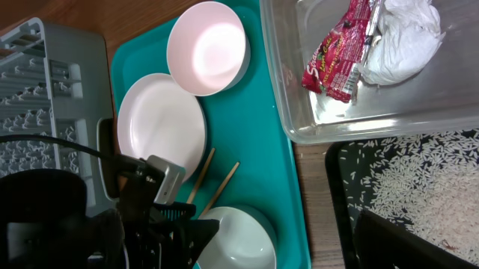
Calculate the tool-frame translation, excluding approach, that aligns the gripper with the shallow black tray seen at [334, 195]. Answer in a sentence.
The gripper should go 117 millimetres right and 119 millimetres down.
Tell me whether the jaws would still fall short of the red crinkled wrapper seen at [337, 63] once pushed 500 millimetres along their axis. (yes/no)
No.
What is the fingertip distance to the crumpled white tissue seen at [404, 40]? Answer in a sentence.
I estimate 234 millimetres.
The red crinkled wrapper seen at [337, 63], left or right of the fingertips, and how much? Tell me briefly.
Probably 108 millimetres right.
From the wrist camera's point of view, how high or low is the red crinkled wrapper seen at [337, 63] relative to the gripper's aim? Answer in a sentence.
You need 31 millimetres up.
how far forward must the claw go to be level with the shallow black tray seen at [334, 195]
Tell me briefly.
Roughly 164 millimetres.
